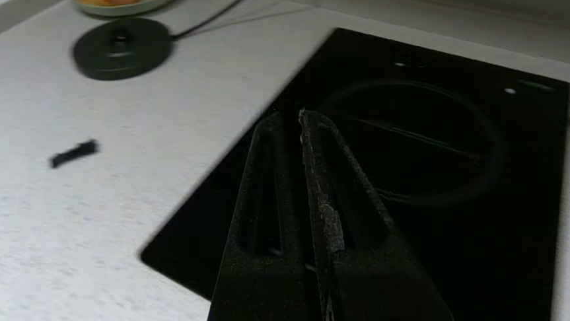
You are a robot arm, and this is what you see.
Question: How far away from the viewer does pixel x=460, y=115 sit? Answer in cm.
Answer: 48.3cm

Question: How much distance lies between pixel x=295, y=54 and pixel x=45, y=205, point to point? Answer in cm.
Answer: 35.0cm

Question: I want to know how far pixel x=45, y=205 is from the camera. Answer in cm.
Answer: 40.1cm

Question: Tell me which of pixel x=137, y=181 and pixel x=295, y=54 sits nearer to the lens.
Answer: pixel x=137, y=181

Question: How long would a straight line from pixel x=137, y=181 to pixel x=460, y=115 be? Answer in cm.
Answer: 35.6cm

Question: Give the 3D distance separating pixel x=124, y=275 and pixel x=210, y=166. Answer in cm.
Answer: 13.6cm

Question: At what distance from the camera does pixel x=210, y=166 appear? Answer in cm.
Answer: 43.8cm

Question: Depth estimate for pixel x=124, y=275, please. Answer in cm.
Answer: 35.2cm

